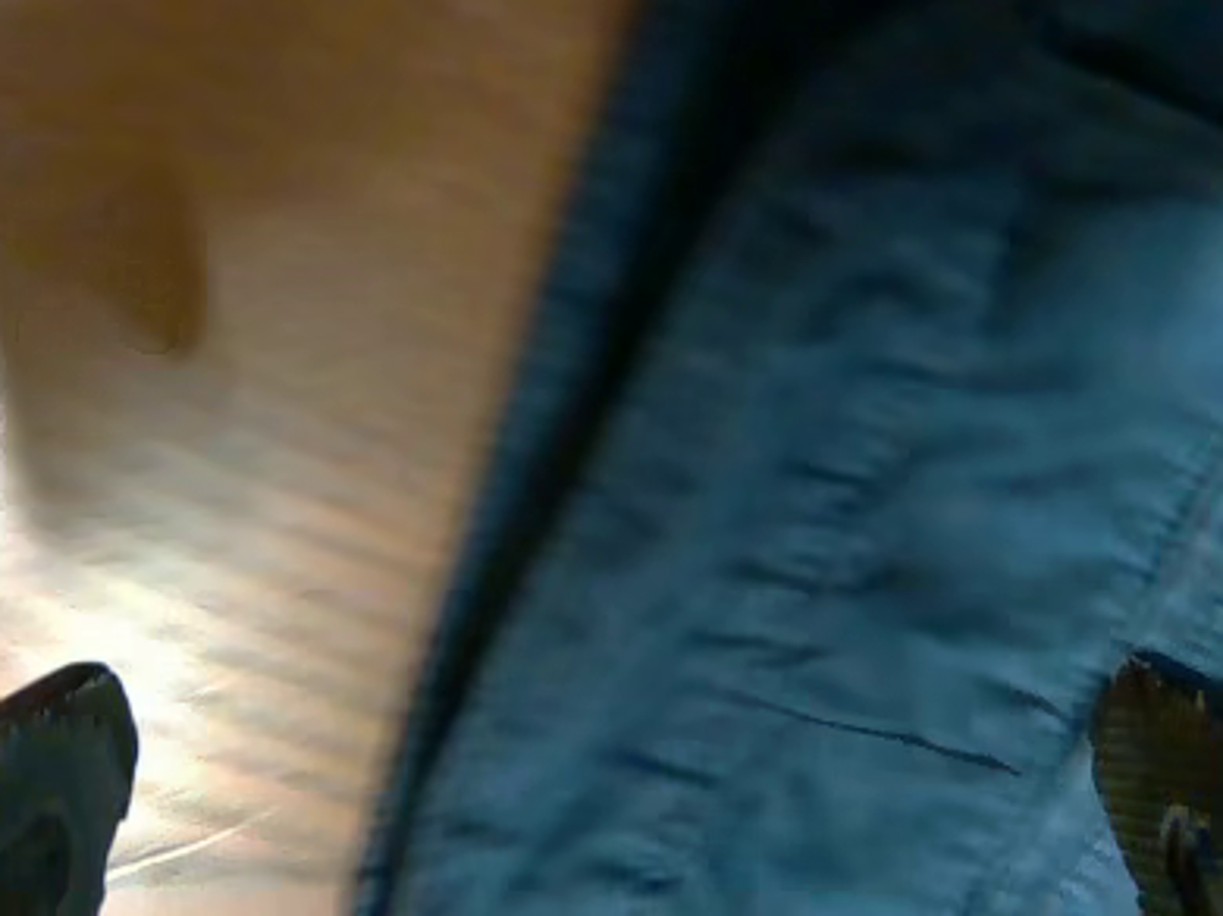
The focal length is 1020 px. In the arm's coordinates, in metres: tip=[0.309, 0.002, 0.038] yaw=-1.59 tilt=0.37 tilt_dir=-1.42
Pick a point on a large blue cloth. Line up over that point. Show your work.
Large blue cloth: pixel (1070, 340)
Spot straight below the gripper: (475, 461)
Offset right in the picture ~ 0.102 m
Offset up in the picture ~ 0.005 m
Picture right, in the arm's axes = (cos(yaw), sin(yaw)) = (cos(-1.59), sin(-1.59)) = (-0.019, -1.000)
Picture up, in the arm's axes = (-sin(yaw), cos(yaw)) = (1.000, -0.019)
Move = offset right * picture right + offset up * picture up = 0.102 * (-0.019, -1.000) + 0.005 * (1.000, -0.019) = (0.003, -0.102) m
Goal = tip + move = (0.309, 0.002) + (0.003, -0.102) = (0.312, -0.100) m
Length of the move = sqrt(0.003**2 + (-0.102)**2) = 0.102 m
Lined up already (within 0.02 m)? 0.102 >= 0.02, so no
